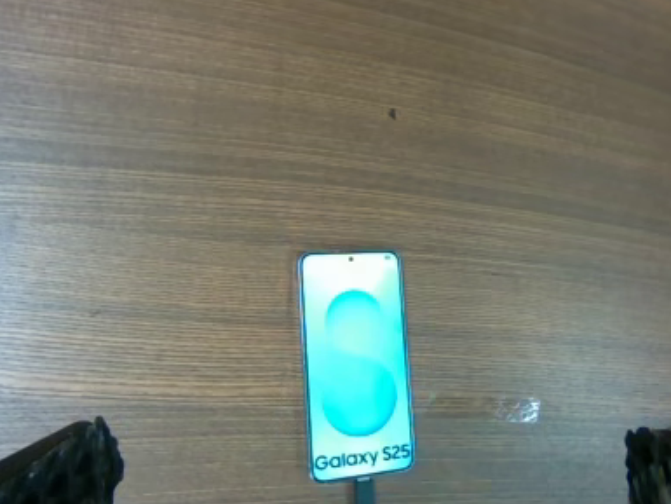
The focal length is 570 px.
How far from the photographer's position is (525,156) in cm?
43.5

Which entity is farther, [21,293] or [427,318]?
[427,318]

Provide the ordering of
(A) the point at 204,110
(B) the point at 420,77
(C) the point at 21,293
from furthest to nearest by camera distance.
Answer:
(B) the point at 420,77
(A) the point at 204,110
(C) the point at 21,293

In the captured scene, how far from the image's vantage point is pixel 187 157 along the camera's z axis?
369 mm

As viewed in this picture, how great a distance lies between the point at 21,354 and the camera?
33.0 cm

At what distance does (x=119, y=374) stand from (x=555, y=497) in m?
0.31

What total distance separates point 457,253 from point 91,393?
0.830 feet

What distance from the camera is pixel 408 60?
1.378 feet

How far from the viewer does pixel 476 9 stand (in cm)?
44.2

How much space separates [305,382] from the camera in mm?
364

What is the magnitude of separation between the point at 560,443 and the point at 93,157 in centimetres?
37.6

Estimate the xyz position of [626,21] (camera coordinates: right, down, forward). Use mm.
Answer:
(260, -205, 482)

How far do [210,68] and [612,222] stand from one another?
33.1 centimetres

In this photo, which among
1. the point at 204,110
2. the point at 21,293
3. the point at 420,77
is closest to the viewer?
the point at 21,293

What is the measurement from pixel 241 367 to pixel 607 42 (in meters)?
0.41

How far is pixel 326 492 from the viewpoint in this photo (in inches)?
14.16

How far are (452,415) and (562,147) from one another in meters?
0.23

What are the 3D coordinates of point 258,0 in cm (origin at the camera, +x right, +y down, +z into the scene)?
(-5.2, -17.4, 39.7)

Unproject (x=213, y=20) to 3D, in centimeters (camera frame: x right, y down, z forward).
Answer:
(-8.1, -15.6, 38.7)

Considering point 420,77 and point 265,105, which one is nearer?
point 265,105

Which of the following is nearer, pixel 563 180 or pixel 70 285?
pixel 70 285

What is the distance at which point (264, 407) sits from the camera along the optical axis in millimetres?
358

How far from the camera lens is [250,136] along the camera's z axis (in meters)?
0.38
